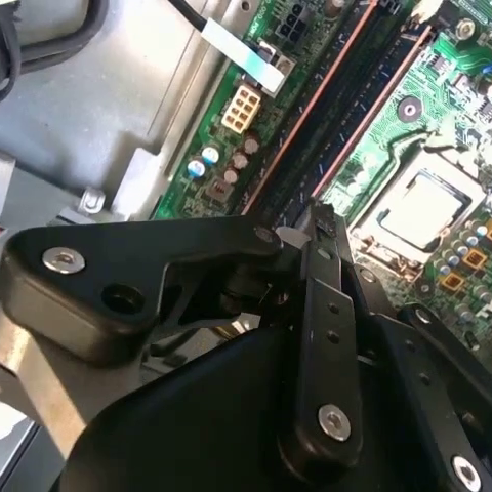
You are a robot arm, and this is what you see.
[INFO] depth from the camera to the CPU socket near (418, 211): 21.3 cm
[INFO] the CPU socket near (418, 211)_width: 5.7 cm
